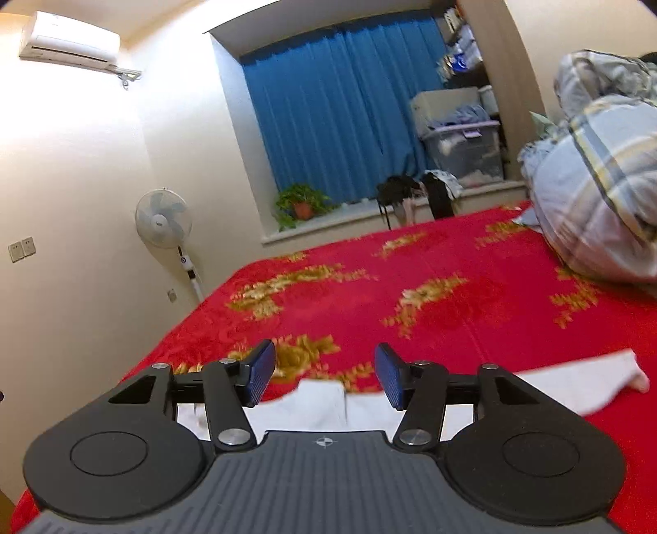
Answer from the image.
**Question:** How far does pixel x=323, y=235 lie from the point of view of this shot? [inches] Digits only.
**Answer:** 82.9

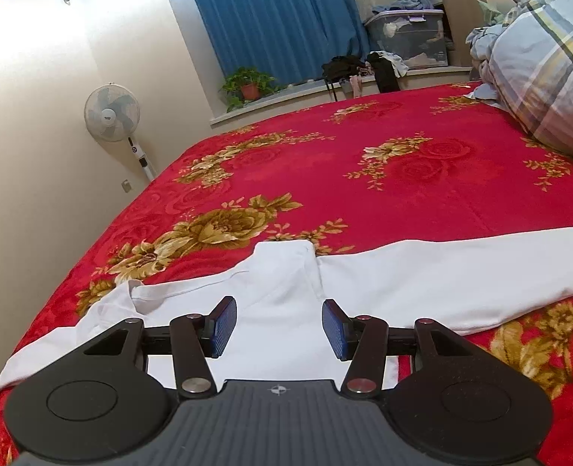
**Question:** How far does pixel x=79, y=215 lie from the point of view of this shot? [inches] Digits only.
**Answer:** 55.8

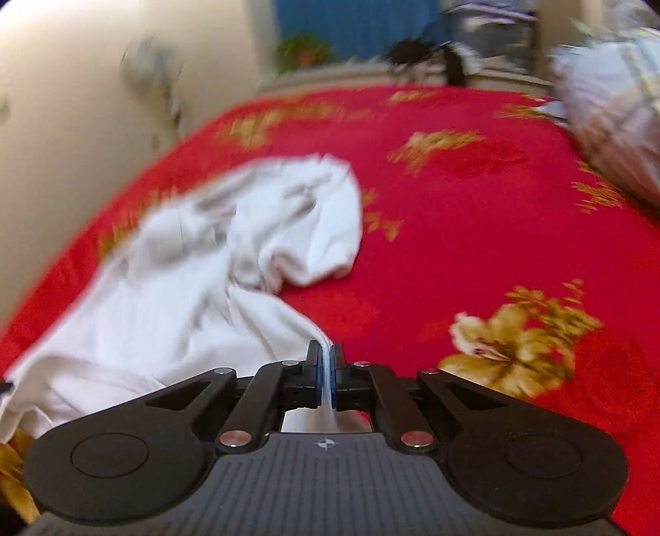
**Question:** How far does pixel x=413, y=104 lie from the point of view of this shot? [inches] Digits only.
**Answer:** 37.3

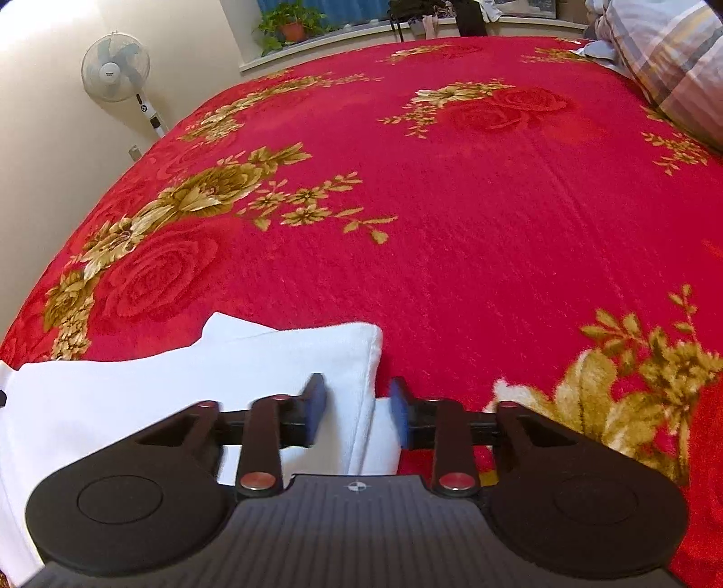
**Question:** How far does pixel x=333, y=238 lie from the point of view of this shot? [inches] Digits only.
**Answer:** 11.4

